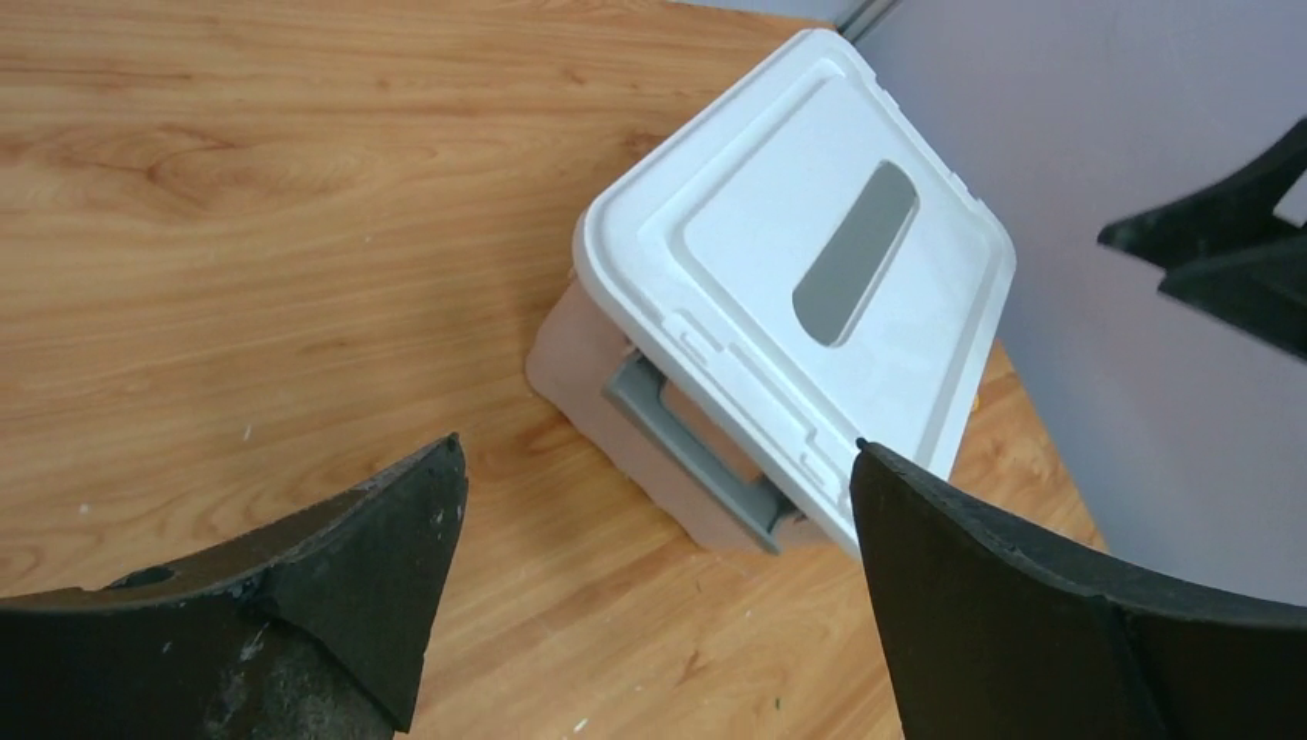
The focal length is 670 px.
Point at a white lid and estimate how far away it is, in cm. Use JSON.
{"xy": [705, 235], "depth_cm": 29.3}
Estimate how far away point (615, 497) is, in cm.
40.0
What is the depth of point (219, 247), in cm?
33.1
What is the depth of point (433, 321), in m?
0.38
